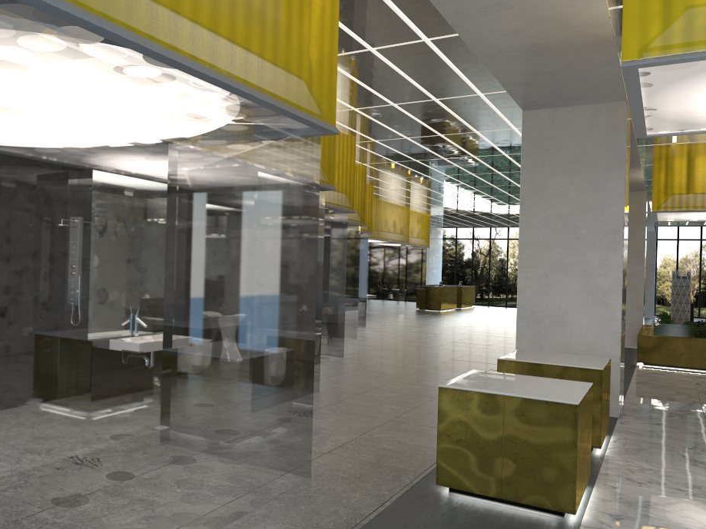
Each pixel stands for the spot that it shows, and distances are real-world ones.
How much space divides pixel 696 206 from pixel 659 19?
14554 mm

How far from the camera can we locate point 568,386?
7876 mm

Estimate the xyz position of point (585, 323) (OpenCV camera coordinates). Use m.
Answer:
(3.88, 1.03, 12.67)

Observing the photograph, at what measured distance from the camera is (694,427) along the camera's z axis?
1213cm

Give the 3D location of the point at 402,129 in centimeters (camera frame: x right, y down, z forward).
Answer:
(116, -337, 1712)

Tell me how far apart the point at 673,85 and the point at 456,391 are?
3.53m

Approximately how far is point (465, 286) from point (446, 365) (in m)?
31.0

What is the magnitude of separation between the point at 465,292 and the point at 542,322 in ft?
116

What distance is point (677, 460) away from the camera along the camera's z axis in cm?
981

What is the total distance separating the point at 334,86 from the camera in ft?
24.5

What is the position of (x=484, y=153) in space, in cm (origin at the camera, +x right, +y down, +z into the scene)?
(372, -326, 2080)

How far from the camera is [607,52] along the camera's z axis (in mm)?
9825

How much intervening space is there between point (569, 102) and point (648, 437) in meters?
5.60

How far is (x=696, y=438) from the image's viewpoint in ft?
36.9

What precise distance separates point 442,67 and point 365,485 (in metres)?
7.57

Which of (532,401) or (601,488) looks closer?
(532,401)

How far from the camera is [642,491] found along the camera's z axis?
8201 millimetres

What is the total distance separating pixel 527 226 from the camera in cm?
1304

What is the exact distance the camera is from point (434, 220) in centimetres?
4714

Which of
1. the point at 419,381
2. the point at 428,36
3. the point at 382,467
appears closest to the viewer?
the point at 382,467

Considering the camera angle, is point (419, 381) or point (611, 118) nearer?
point (611, 118)

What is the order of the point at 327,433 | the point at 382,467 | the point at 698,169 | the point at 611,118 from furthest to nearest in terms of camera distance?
the point at 698,169
the point at 611,118
the point at 327,433
the point at 382,467

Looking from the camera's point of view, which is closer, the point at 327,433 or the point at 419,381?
the point at 327,433
